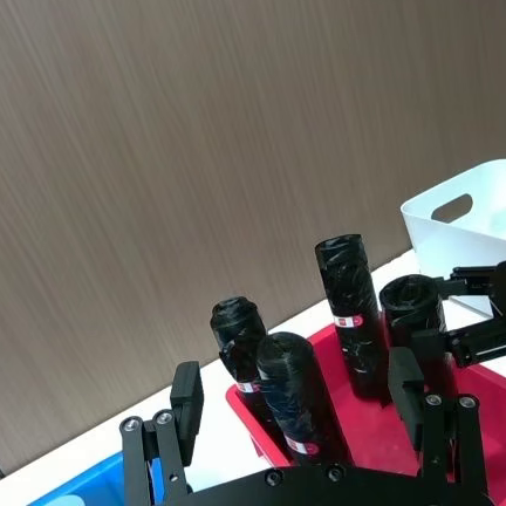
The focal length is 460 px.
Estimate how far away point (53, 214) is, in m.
0.49
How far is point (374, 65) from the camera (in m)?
0.64
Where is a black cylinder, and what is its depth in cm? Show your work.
Pixel: (293, 385)
Edges: (273, 412), (328, 392)
Size in pixels = √((328 - 273)² + (412 - 392)²) = 59 px
Physical size ≈ 4.0 cm
Depth = focal length × physical size / size in pixels = 460 × 4.0 / 59 = 31.2 cm
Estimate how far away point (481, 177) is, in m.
0.65
